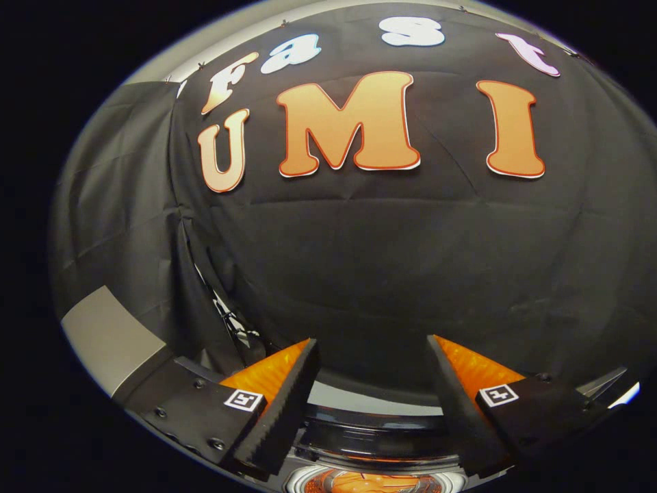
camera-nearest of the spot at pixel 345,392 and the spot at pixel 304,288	The spot at pixel 304,288.
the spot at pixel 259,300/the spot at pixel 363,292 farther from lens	The spot at pixel 259,300.
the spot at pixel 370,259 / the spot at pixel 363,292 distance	13 centimetres.
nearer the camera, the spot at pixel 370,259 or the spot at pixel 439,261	The spot at pixel 439,261.
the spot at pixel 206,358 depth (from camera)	101 centimetres.
